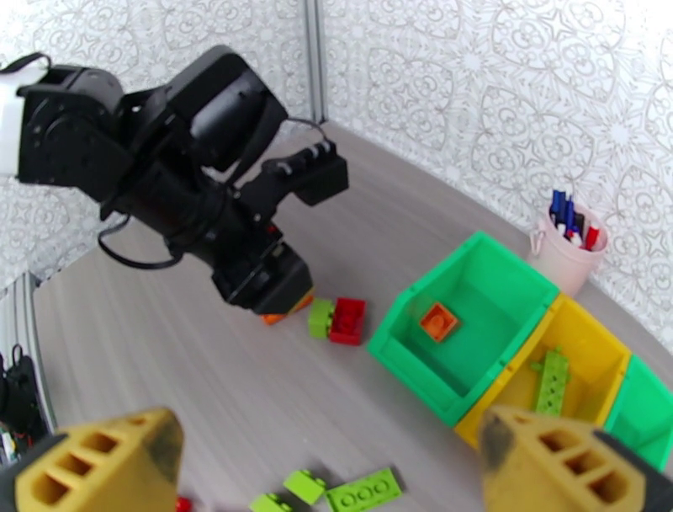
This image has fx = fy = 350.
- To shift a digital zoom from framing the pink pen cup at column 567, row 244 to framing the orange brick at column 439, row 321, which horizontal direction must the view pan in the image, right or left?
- Left.
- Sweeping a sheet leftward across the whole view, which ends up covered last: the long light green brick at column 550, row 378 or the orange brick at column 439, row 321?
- The orange brick.
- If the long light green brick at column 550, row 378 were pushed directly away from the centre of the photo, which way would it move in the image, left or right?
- Right.
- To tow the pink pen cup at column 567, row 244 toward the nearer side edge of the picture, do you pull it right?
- Yes.
